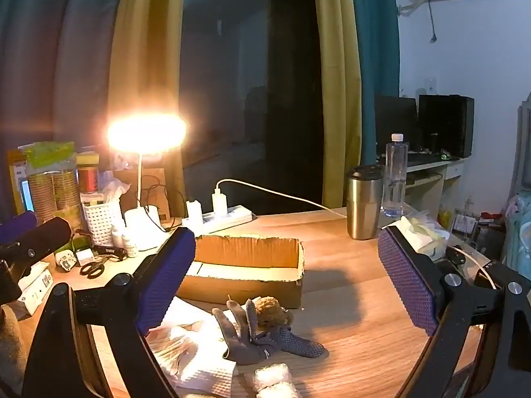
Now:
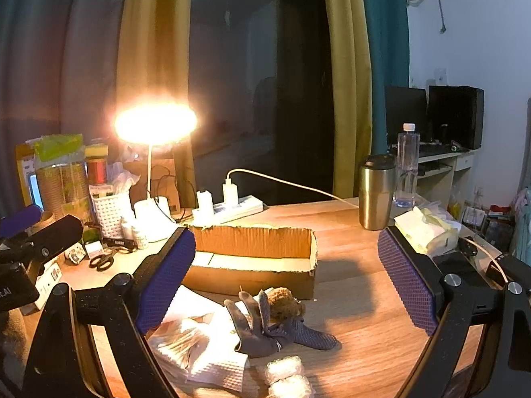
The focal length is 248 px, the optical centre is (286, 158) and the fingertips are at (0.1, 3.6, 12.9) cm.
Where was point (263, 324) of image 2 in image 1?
[250, 332]
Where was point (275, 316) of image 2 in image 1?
[263, 325]
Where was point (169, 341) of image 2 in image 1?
[158, 349]
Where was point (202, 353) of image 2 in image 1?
[191, 360]
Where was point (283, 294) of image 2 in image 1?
[270, 303]
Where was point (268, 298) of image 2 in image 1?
[256, 307]
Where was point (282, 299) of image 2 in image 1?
[269, 308]
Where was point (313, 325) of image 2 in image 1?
[301, 333]
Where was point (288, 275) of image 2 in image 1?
[275, 284]
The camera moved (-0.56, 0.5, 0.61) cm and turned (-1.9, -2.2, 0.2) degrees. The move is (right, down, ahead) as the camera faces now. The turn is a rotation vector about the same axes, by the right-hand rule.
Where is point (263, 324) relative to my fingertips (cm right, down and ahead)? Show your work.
Same point in image 1: (250, 332)
Lens distortion: too large to triangulate
Estimated depth ≈ 24.7 cm
Right of the camera ≈ -2.8 cm
Down from the camera ≈ 19.8 cm
Offset = (right, down, depth) - fingertips = (-2.8, 19.8, 24.7) - (0.1, 3.6, 12.9) = (-2.9, 16.2, 11.8) cm
Between the fingers? no
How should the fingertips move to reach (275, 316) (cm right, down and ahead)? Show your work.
Same point in image 1: (263, 325)
Lens distortion: too large to triangulate
Estimated depth ≈ 28.0 cm
Right of the camera ≈ -1.4 cm
Down from the camera ≈ 21.0 cm
Offset = (right, down, depth) - fingertips = (-1.4, 21.0, 28.0) - (0.1, 3.6, 12.9) = (-1.5, 17.4, 15.1) cm
Between the fingers? no
